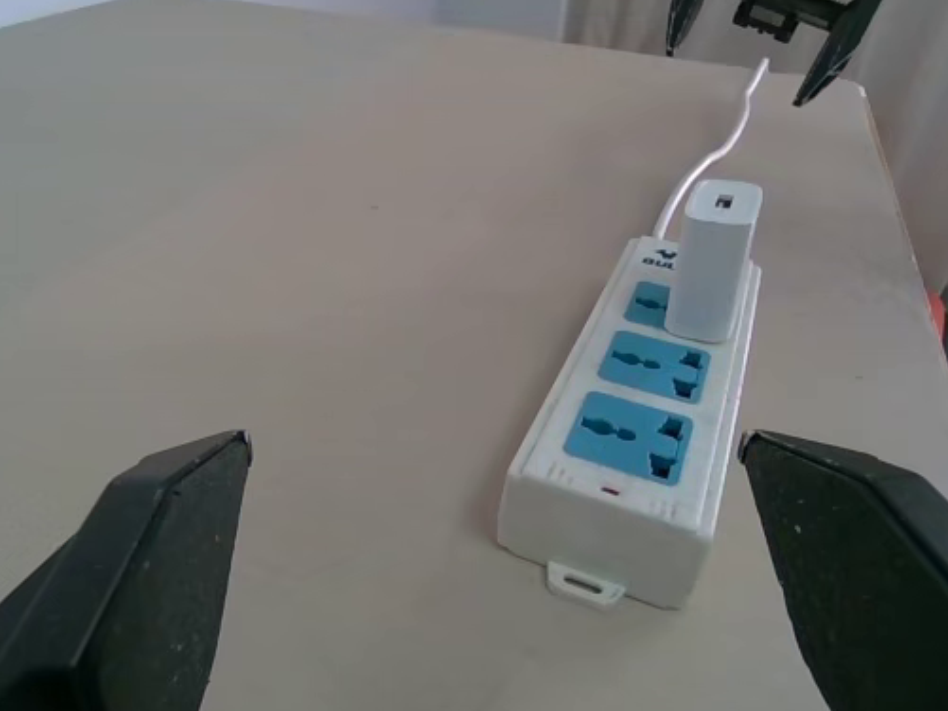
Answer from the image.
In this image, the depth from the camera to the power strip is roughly 22.4 centimetres.
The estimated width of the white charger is 2.3 centimetres.
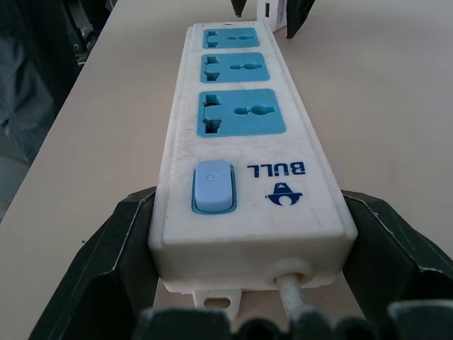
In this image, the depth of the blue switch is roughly 7.8 centimetres.
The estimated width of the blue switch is 1.1 centimetres.
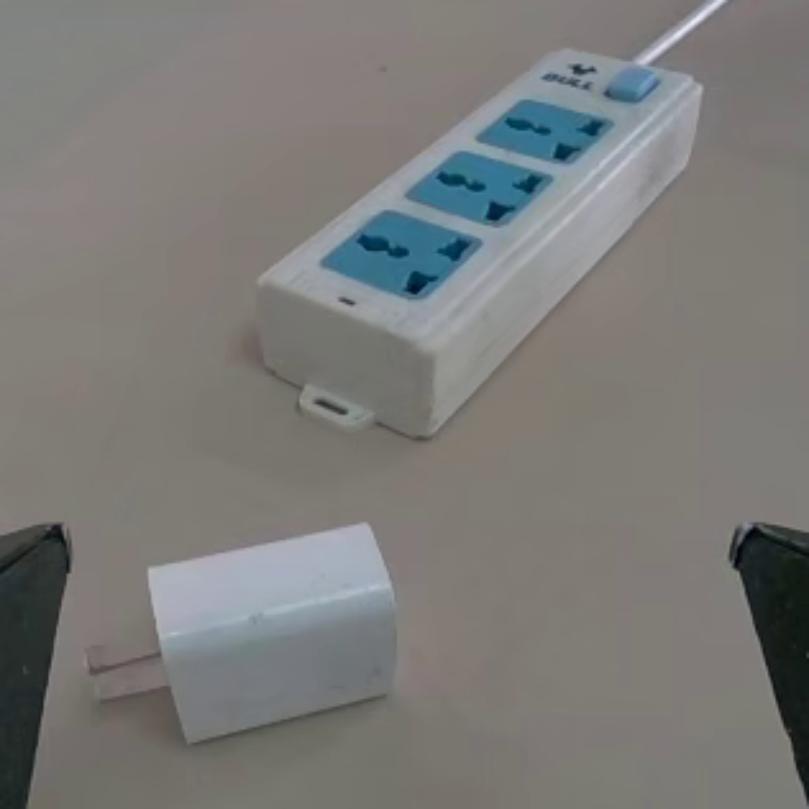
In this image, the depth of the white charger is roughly 18.7 centimetres.
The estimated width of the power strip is 6.2 centimetres.
